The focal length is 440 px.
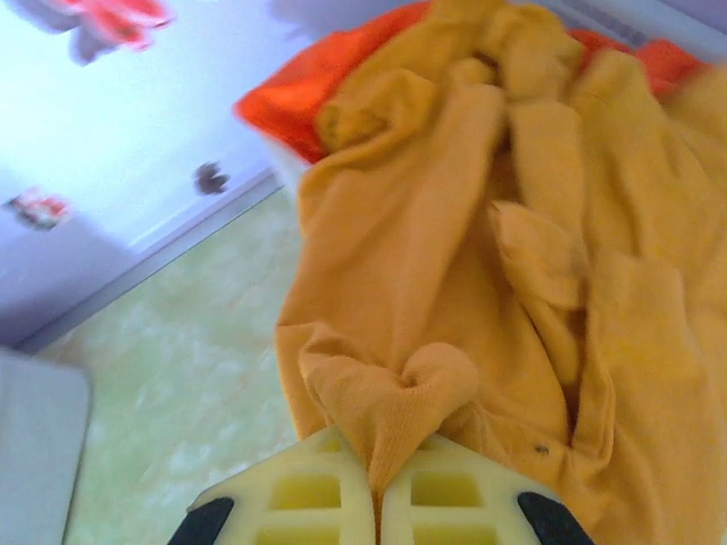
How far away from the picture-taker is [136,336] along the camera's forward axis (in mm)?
413

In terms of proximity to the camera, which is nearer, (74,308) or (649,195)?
(649,195)

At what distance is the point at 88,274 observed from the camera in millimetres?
444

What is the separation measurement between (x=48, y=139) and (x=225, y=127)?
0.137 meters

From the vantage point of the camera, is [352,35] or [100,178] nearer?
[352,35]

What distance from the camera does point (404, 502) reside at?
2.43 inches

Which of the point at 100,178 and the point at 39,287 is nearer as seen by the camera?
the point at 100,178

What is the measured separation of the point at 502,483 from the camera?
66 millimetres

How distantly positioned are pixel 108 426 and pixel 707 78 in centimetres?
49.1

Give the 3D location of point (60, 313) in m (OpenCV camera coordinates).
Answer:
(-0.320, 0.043, 0.458)

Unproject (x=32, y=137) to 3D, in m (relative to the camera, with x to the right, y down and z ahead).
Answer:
(-0.255, -0.103, 0.334)

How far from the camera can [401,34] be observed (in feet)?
0.997

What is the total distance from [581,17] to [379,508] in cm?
37.1

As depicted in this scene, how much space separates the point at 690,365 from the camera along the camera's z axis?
5.68 inches

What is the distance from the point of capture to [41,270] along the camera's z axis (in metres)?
0.419

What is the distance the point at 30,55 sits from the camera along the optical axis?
0.297 meters

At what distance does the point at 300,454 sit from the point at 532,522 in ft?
0.127

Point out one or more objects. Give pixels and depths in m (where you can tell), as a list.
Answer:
- red-orange t-shirt [301, 91]: 0.305 m
- golden yellow-orange t-shirt [454, 227]
